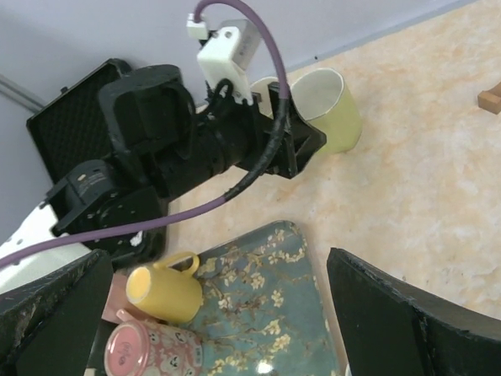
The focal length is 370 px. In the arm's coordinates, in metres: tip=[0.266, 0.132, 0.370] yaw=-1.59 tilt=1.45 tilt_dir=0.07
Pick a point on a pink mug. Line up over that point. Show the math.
Pink mug: at (144, 354)
Where the gripper would land: (408, 363)
Error right in the picture ≈ -0.290 m
Error up in the picture ≈ 0.020 m
Picture right, in the arm's axes = (cos(yaw), sin(yaw)) = (cos(-1.59), sin(-1.59)) = (-0.019, -1.000)
Picture up, in the arm's axes = (-sin(yaw), cos(yaw)) = (1.000, -0.019)
Move = error right * picture right + error up * picture up = -0.290 * (-0.019, -1.000) + 0.020 * (1.000, -0.019) = (0.026, 0.290) m
Goal = tip + move = (0.266, 0.132) + (0.026, 0.290) = (0.292, 0.422) m
Distance to move = sqrt(0.026^2 + 0.290^2) = 0.291 m
Lined up before the move (within 0.02 m)? 0.291 >= 0.02, so no
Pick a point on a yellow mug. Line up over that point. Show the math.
Yellow mug: at (163, 289)
Where the gripper would land: (408, 363)
Error right in the picture ≈ -0.294 m
Error up in the picture ≈ 0.115 m
Picture right, in the arm's axes = (cos(yaw), sin(yaw)) = (cos(-1.59), sin(-1.59)) = (-0.019, -1.000)
Picture up, in the arm's axes = (-sin(yaw), cos(yaw)) = (1.000, -0.019)
Move = error right * picture right + error up * picture up = -0.294 * (-0.019, -1.000) + 0.115 * (1.000, -0.019) = (0.121, 0.292) m
Goal = tip + move = (0.266, 0.132) + (0.121, 0.292) = (0.387, 0.424) m
Distance to move = sqrt(0.121^2 + 0.292^2) = 0.316 m
Lined up before the move (within 0.02 m)? 0.316 >= 0.02, so no
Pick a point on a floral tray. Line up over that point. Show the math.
Floral tray: at (266, 337)
Where the gripper would land: (408, 363)
Error right in the picture ≈ -0.174 m
Error up in the picture ≈ 0.048 m
Picture right, in the arm's axes = (cos(yaw), sin(yaw)) = (cos(-1.59), sin(-1.59)) = (-0.019, -1.000)
Picture up, in the arm's axes = (-sin(yaw), cos(yaw)) = (1.000, -0.019)
Move = error right * picture right + error up * picture up = -0.174 * (-0.019, -1.000) + 0.048 * (1.000, -0.019) = (0.051, 0.173) m
Goal = tip + move = (0.266, 0.132) + (0.051, 0.173) = (0.317, 0.305) m
Distance to move = sqrt(0.051^2 + 0.173^2) = 0.180 m
Lined up before the move (within 0.02 m)? 0.180 >= 0.02, so no
